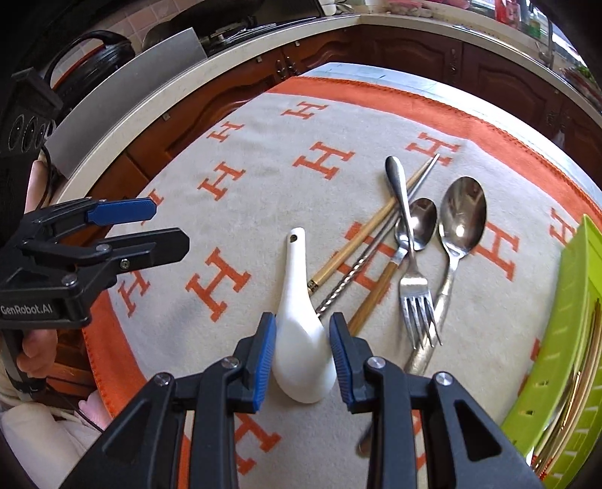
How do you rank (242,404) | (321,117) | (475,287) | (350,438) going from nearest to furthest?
(242,404)
(350,438)
(475,287)
(321,117)

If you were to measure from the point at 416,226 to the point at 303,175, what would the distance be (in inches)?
4.27

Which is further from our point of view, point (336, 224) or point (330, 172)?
point (330, 172)

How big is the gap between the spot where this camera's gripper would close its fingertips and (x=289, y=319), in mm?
11

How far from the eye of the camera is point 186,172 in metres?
0.252

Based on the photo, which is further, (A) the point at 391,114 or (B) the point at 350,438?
(A) the point at 391,114

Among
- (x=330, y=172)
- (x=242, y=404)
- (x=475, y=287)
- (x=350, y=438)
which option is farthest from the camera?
(x=330, y=172)

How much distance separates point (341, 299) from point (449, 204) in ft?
0.342

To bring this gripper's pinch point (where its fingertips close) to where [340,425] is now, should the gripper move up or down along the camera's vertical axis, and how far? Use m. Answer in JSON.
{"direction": "down", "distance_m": 0.061}

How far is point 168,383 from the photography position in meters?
0.063

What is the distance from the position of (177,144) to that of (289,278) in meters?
0.375

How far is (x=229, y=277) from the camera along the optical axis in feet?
0.551

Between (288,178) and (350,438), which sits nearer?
(350,438)

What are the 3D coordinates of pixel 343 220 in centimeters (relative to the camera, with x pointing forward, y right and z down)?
(16.9, 3.1, -2.9)

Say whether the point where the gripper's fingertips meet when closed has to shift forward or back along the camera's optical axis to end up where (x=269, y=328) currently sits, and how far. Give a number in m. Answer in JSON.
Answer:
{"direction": "back", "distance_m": 0.024}

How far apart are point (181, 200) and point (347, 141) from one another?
0.190 metres

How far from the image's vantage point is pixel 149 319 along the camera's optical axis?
16.7 cm

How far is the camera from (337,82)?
0.290 m

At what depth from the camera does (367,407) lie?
0.216 feet

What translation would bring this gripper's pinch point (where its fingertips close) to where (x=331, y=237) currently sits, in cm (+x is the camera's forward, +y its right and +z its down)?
(3.6, 2.0, -5.2)

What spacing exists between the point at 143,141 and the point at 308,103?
0.277 m

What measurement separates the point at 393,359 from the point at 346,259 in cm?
7.2

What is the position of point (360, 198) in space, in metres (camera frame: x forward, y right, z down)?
(0.175, 0.046, -0.048)

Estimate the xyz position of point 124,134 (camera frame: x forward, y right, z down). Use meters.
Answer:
(0.237, -0.275, -0.193)

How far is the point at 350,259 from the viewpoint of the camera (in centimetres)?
15.4

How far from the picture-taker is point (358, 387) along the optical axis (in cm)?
6.9

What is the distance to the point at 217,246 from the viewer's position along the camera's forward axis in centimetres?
18.4
